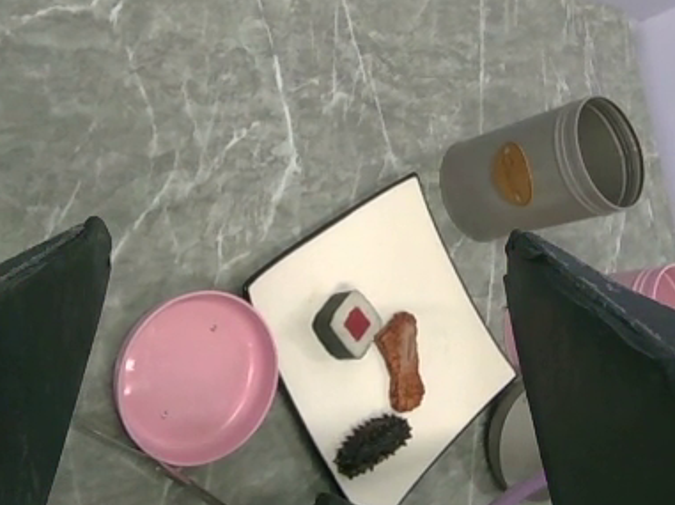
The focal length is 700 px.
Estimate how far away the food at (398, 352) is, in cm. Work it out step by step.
Real size ≈ 7.7 cm
Opposite edges: (394, 316), (406, 411)
Size in pixels = √((406 - 394)² + (411 - 316)²) = 96 px
Depth = focal length · real size / size in pixels = 700 · 7.7 / 96 = 56.1 cm
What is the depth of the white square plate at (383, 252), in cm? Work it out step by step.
Real size ≈ 21.2 cm
Opposite edges: (324, 228), (436, 455)
Size in pixels = √((436 - 324)² + (455 - 228)²) = 253 px
Depth = focal length · real size / size in pixels = 700 · 21.2 / 253 = 58.7 cm
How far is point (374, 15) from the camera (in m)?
0.687
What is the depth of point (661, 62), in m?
1.035
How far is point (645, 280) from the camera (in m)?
0.593
